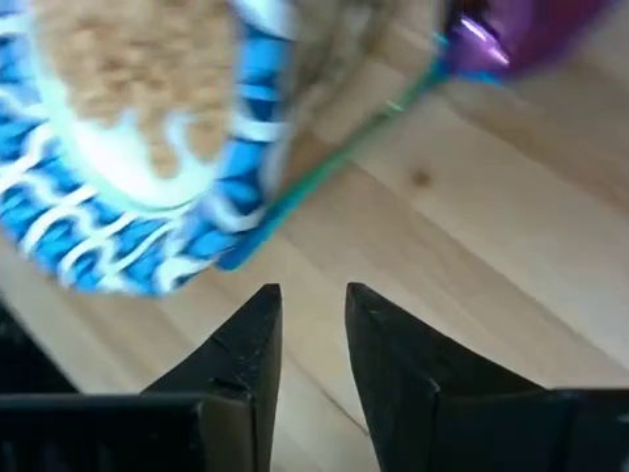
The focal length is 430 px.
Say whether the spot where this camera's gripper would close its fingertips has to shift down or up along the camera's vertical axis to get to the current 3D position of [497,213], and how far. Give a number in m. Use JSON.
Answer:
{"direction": "up", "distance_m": 0.024}

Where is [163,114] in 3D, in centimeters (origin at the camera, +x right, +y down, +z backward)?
(-6.0, -4.8, -16.4)

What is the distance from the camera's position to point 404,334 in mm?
79

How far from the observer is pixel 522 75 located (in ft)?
0.373

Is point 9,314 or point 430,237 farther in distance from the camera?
point 9,314

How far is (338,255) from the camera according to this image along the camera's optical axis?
155 millimetres

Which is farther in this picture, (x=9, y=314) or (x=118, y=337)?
(x=9, y=314)

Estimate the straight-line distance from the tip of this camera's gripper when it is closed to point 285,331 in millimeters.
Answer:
75

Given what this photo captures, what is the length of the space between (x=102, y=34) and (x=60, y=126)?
0.135ft

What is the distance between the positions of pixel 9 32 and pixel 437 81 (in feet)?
0.526

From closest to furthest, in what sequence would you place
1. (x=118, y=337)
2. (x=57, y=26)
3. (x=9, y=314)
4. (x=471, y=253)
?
(x=471, y=253) → (x=57, y=26) → (x=118, y=337) → (x=9, y=314)

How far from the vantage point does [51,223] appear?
159mm

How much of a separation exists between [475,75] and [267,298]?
7.7 cm

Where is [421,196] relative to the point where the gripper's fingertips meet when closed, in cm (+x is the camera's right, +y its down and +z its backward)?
(3.0, -3.0, -2.5)

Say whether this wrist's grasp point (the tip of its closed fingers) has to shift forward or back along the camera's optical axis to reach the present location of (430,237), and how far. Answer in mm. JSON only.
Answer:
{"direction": "forward", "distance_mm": 28}

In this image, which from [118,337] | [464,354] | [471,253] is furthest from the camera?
[118,337]

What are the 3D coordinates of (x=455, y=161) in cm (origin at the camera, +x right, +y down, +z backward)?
(4.1, -2.2, -12.7)

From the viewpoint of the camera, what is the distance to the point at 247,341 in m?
0.073

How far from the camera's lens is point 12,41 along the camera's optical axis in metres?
0.157

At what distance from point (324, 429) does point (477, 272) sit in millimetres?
106

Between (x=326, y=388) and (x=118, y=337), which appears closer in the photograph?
(x=326, y=388)

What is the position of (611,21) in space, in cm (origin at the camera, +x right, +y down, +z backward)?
(6.9, -5.0, -10.4)

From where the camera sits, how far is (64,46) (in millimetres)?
159

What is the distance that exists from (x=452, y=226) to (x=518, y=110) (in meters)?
0.037

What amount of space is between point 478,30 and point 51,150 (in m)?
0.160

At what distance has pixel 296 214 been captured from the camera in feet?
0.520

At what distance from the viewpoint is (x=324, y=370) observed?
0.179m
